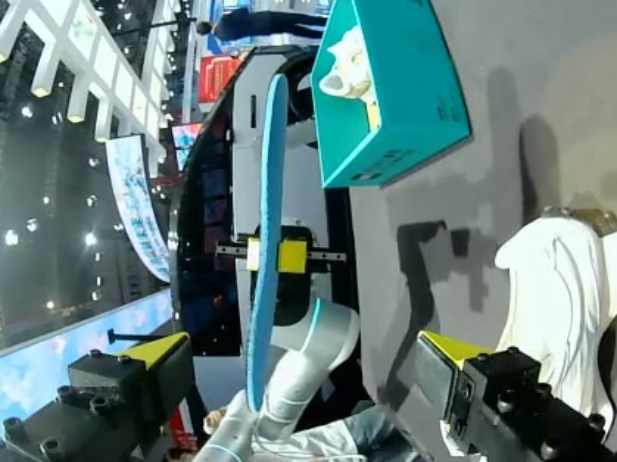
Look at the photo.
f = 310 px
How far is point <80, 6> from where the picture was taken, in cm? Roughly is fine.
The depth is 410 cm.
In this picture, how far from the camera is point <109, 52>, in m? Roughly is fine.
Roughly 5.45 m from the viewpoint.
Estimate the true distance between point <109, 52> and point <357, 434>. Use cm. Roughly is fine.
I get 837 cm.
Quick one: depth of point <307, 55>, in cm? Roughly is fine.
279 cm, roughly.
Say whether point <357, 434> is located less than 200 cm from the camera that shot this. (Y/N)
Y
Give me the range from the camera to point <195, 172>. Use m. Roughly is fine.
Somewhere near 2.57 m.
